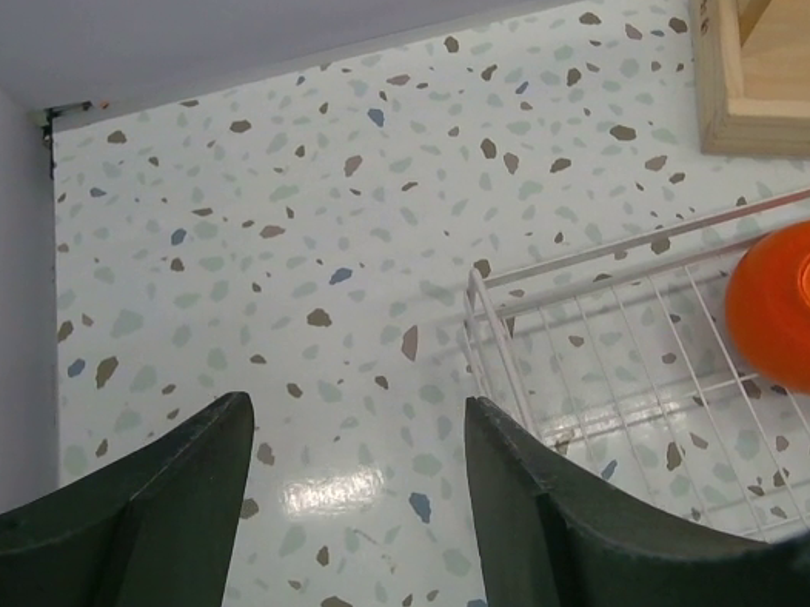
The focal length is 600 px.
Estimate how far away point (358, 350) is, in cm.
45.3
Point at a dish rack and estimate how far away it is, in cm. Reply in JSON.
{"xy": [604, 348], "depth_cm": 43.7}
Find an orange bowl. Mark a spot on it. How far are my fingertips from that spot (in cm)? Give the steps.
Where the fingertips would meet: at (356, 407), depth ≈ 14.8 cm
Orange bowl: at (799, 295), depth ≈ 32.8 cm
Ahead = object depth - fingertip depth = 32.8 - 14.8 = 18.0 cm
Right of the fingertips ≈ 23.4 cm
Down from the fingertips ≈ -3.2 cm
Total distance = sqrt(ahead^2 + right^2 + down^2) = sqrt(18.0^2 + 23.4^2 + (-3.2)^2) = 29.7 cm
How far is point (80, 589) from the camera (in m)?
0.065
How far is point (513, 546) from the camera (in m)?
0.096
